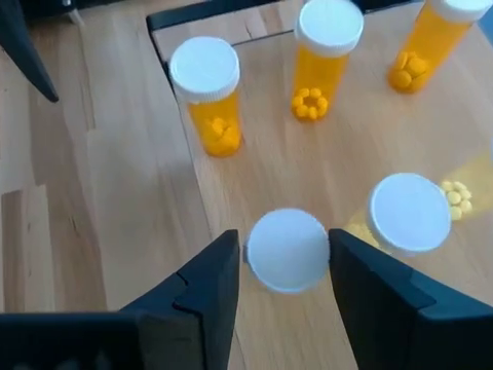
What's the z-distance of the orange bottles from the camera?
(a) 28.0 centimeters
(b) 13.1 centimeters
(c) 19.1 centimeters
(b)

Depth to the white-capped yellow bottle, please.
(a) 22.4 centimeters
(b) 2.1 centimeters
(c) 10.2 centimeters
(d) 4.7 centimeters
(c)

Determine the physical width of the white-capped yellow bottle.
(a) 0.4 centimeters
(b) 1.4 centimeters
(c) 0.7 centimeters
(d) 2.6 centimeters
(d)

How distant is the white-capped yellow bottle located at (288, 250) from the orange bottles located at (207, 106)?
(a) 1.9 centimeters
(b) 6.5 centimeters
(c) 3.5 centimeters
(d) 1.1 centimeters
(b)

